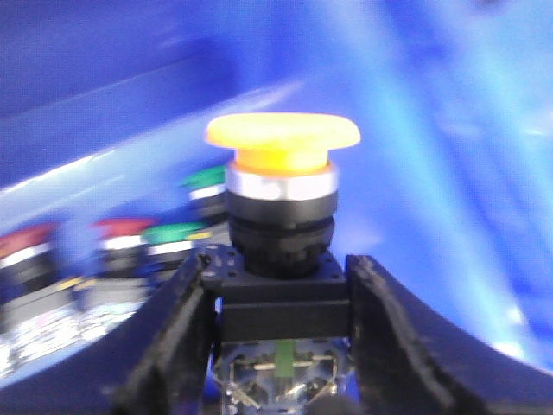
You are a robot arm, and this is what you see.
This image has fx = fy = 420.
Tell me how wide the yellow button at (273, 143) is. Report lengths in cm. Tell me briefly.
Close to 1.6 cm.

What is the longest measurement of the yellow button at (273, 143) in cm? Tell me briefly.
I make the yellow button at (273, 143) about 3.5 cm.

